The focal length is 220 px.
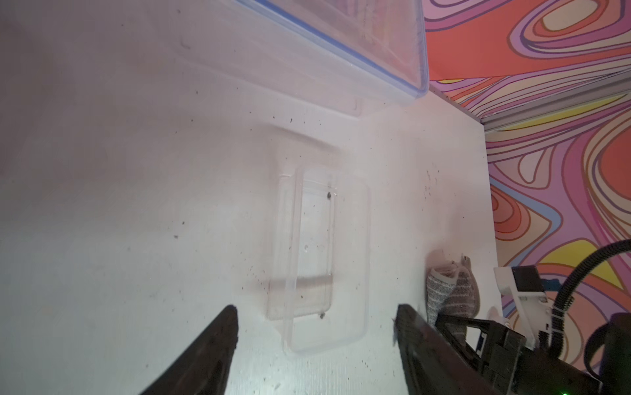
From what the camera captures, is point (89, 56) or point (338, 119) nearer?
point (89, 56)

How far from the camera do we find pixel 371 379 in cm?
25.8

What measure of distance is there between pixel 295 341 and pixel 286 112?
0.209 m

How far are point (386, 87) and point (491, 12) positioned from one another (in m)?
0.272

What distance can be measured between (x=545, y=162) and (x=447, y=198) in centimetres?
33.2

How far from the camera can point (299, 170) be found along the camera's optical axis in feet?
0.746

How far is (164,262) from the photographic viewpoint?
15.4 cm

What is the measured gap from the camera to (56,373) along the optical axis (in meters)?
0.121

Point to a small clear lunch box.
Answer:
(320,252)

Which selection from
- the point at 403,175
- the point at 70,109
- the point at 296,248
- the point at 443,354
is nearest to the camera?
the point at 443,354

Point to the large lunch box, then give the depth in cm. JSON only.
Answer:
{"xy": [341, 51], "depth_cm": 15.8}

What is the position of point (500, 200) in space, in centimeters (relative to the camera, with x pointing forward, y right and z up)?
(59.1, 49.4, -1.5)

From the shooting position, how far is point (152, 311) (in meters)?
0.147

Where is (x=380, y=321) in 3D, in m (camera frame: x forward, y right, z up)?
(0.277, 0.080, -0.149)

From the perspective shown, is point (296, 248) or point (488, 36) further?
point (488, 36)

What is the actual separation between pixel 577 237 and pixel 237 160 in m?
0.704

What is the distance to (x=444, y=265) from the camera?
1.234 feet

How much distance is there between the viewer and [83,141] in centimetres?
13.6

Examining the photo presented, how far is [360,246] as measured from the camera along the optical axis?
269 mm
